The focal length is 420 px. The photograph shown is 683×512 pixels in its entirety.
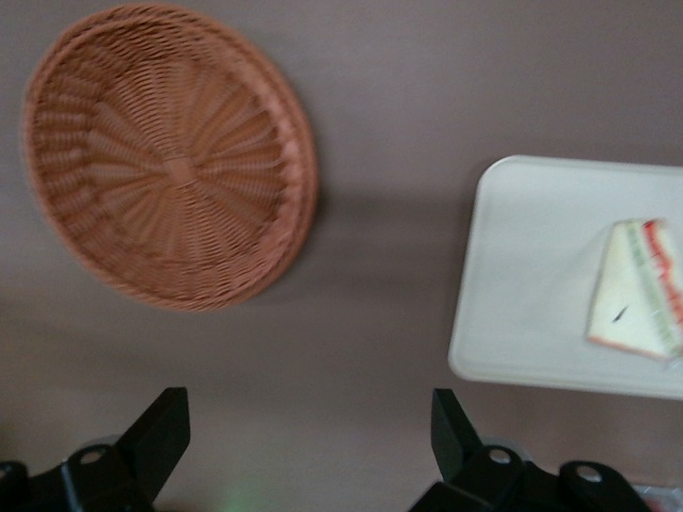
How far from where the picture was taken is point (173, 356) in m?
0.537

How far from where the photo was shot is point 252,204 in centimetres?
45.1

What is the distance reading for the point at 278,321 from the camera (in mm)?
510

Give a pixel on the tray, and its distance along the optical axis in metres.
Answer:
[524,278], 0.469 metres

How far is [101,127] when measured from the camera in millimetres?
434

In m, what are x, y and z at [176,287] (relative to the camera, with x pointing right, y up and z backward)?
(-0.188, -0.029, -0.463)

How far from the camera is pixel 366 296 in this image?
1.610ft

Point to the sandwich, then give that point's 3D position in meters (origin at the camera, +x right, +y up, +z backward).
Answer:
(640,289), at (0.323, -0.031, -0.448)

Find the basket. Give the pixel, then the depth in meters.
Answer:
[170,152], 0.436 meters

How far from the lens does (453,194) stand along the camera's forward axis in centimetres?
44.6

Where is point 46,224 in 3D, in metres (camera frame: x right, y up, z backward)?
(-0.354, 0.044, -0.489)

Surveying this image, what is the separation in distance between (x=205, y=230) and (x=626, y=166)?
454 mm

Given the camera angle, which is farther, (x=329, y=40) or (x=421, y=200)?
(x=421, y=200)

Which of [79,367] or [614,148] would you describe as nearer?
[614,148]

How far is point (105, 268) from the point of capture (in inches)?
17.71

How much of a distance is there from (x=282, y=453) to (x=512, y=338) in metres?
0.348

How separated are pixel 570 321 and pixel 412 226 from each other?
21.9cm

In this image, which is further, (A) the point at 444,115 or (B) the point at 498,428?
(B) the point at 498,428

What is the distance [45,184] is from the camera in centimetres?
42.1

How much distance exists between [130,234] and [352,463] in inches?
16.40
